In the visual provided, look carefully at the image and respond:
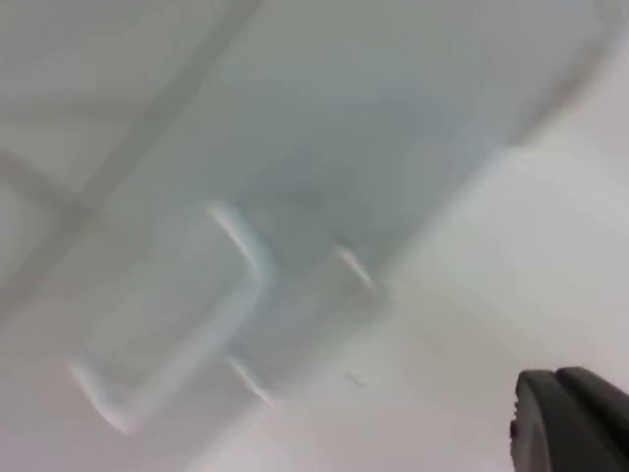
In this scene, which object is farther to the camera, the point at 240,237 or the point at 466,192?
the point at 466,192

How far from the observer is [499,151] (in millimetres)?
265

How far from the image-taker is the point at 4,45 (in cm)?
9.8

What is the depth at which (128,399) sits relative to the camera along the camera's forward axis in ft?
0.742

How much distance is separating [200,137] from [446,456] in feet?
0.594

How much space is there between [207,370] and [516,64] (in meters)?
0.169

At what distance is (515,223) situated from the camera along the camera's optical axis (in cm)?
25.7

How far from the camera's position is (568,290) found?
0.243m

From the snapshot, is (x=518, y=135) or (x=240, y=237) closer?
(x=240, y=237)

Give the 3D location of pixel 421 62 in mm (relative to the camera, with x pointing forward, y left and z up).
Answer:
(177, -30, 54)

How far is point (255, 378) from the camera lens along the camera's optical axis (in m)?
0.294

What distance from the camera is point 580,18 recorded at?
219mm

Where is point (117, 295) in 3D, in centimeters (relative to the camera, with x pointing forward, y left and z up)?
(17.2, 5.7, -1.4)

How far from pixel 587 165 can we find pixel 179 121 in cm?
17.9

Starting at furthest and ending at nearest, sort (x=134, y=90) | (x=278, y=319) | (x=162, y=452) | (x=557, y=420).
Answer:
1. (x=162, y=452)
2. (x=278, y=319)
3. (x=134, y=90)
4. (x=557, y=420)

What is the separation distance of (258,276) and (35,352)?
77mm

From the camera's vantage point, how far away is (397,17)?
155mm
